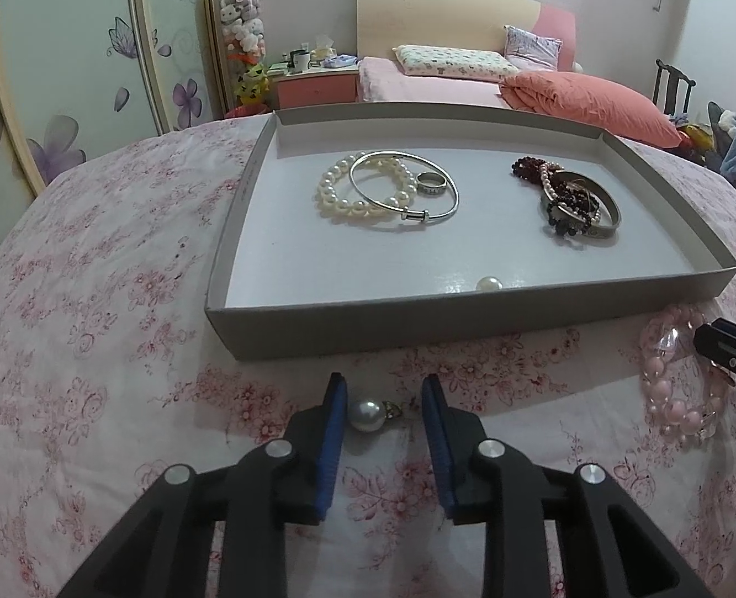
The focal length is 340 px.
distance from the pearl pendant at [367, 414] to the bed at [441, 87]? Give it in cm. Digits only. 159.9
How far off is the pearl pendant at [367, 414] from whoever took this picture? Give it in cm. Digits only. 11.5
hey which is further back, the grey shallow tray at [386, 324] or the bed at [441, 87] bed
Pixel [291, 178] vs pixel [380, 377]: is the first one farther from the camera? yes
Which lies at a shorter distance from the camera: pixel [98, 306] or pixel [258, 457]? pixel [258, 457]
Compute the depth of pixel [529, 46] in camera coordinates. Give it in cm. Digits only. 149.9
